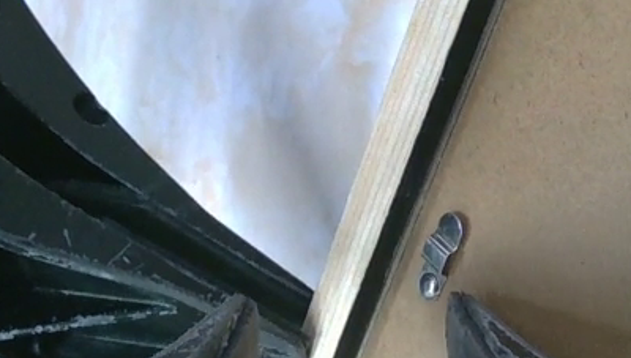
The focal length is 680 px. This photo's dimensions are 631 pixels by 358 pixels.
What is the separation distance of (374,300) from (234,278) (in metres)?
0.036

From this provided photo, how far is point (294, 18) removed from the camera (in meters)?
0.221

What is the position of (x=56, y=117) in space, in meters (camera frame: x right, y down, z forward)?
(-0.060, -0.014, 0.164)

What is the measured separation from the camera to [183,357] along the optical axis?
0.104 m

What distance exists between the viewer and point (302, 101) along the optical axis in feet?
0.712

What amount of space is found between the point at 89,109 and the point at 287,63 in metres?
0.072

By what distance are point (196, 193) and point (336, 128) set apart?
0.310ft

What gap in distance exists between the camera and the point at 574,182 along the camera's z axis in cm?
12.5

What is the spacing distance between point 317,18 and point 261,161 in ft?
0.177

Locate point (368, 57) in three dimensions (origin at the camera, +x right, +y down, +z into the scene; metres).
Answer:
(0.015, -0.034, 0.191)

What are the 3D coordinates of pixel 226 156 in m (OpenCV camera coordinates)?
(-0.032, -0.008, 0.256)

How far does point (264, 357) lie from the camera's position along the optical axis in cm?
17.5

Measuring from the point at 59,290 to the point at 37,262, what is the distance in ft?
0.038

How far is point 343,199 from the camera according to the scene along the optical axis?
0.654ft

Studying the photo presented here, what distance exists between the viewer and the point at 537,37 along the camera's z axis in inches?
5.24

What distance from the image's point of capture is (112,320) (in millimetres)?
174

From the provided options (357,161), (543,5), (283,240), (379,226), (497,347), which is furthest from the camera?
(283,240)

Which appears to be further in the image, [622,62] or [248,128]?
[248,128]

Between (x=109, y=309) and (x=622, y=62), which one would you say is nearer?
(x=622, y=62)

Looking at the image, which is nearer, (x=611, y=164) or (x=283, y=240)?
(x=611, y=164)

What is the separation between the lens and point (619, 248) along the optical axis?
117 mm

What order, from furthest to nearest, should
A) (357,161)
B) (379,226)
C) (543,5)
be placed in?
(357,161) → (379,226) → (543,5)

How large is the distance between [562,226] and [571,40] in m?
0.035
